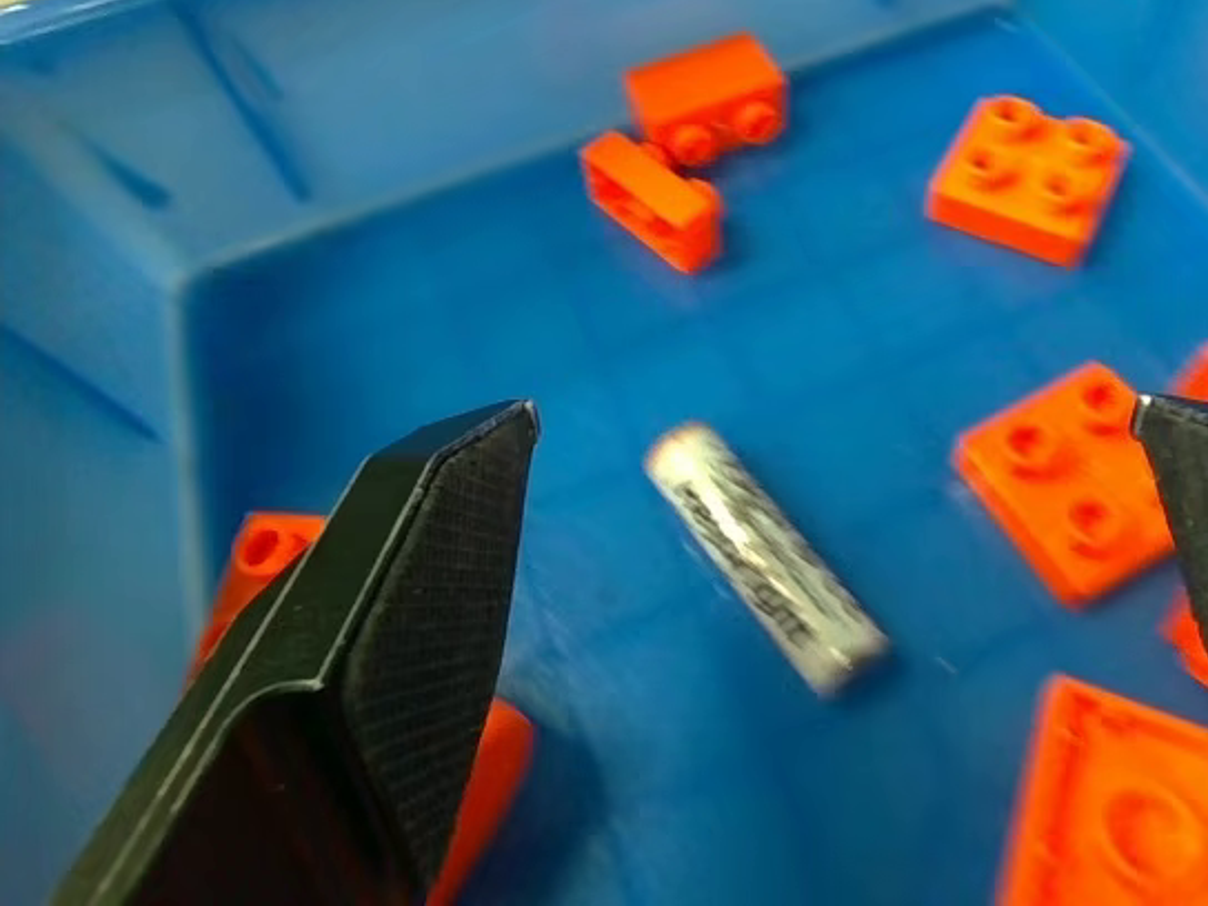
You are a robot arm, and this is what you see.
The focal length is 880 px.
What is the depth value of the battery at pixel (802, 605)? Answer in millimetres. 136mm
